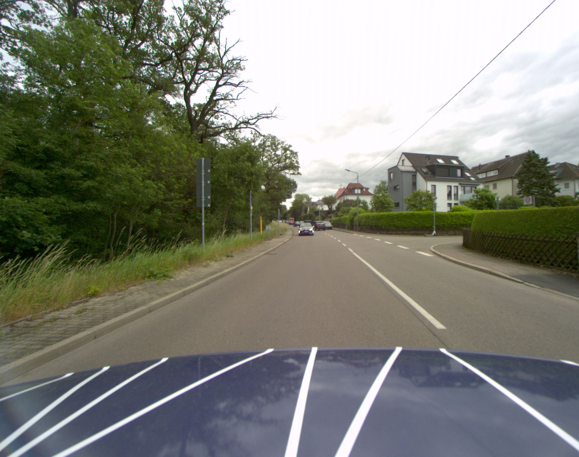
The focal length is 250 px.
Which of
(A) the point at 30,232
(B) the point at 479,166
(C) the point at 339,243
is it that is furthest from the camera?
(B) the point at 479,166

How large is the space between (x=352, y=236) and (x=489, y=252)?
15971 mm

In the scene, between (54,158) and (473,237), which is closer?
(473,237)

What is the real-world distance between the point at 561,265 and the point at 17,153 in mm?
18274

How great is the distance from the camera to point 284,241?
65.6ft

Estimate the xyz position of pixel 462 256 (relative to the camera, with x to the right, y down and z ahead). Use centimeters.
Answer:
(706, 115, 943)

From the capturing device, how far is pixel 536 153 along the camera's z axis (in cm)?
3883

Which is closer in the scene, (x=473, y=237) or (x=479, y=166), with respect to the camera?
(x=473, y=237)

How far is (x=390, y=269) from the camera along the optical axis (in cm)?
795

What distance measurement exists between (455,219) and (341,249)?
17782 mm

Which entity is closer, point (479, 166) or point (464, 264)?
point (464, 264)

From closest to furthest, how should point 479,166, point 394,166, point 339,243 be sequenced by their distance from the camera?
point 339,243 → point 394,166 → point 479,166

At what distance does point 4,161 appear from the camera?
894 centimetres

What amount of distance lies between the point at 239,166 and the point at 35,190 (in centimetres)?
1232

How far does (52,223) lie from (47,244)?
2692 millimetres

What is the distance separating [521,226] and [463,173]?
38.4 metres

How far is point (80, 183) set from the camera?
11291 mm

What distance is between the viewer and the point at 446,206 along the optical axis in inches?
1479

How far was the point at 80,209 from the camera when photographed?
35.8 feet

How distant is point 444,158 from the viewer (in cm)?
4283

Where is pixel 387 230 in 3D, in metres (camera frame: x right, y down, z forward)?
(11.11, 0.20, 26.71)

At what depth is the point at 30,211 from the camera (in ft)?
29.3

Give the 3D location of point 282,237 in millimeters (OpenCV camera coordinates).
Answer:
(-467, 883, 24719)
